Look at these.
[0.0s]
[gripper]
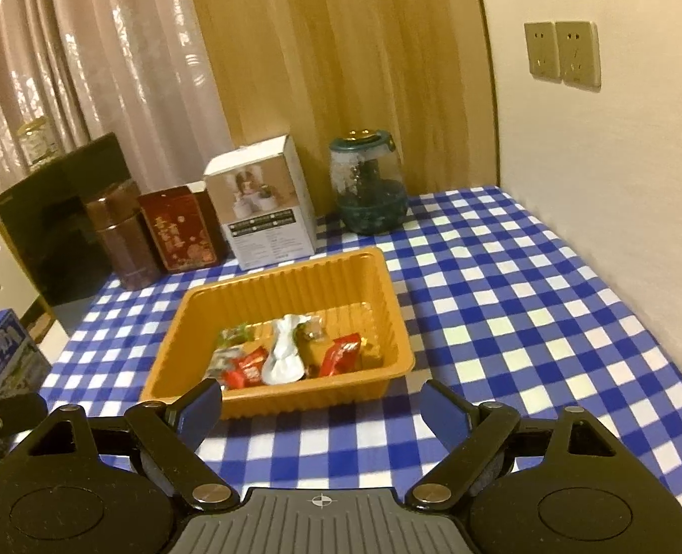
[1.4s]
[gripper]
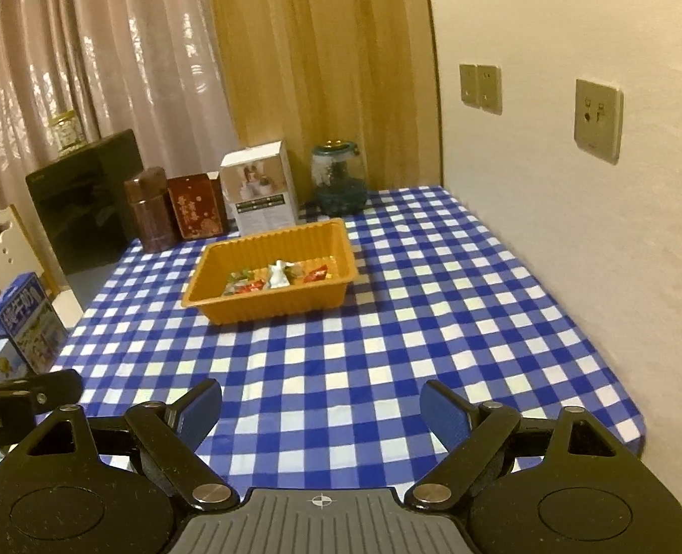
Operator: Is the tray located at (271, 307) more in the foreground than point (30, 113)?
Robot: yes
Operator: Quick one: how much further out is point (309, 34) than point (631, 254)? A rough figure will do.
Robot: about 40 cm
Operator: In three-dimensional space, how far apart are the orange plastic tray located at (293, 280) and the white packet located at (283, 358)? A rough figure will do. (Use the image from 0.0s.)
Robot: about 12 cm
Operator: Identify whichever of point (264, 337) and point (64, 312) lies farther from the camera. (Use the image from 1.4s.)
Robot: point (64, 312)
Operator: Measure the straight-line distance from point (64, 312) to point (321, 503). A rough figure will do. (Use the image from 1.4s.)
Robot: about 163 cm
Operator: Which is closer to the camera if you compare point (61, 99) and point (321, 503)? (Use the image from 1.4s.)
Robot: point (321, 503)
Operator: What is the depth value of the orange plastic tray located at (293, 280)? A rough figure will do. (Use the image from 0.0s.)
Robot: about 49 cm
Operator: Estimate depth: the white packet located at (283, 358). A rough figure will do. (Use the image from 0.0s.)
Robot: about 40 cm
